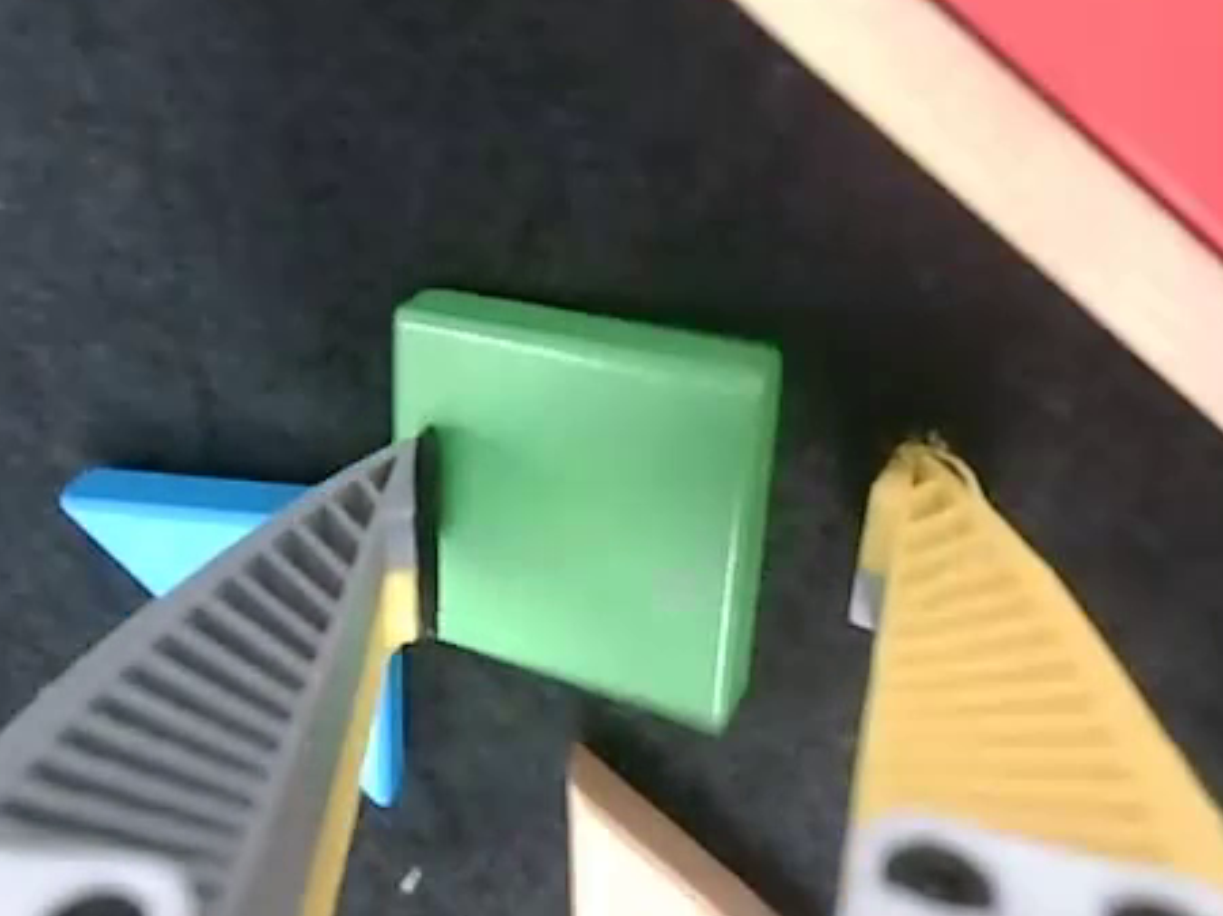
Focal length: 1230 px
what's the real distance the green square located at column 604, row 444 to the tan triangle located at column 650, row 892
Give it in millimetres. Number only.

46

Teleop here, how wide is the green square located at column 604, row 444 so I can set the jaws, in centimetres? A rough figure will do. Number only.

3

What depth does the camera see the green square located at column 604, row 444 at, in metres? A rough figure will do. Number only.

0.11

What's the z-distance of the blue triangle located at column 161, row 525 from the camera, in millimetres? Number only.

116

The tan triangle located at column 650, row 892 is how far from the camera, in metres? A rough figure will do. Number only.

0.12

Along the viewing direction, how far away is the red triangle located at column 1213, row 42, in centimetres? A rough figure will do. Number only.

9

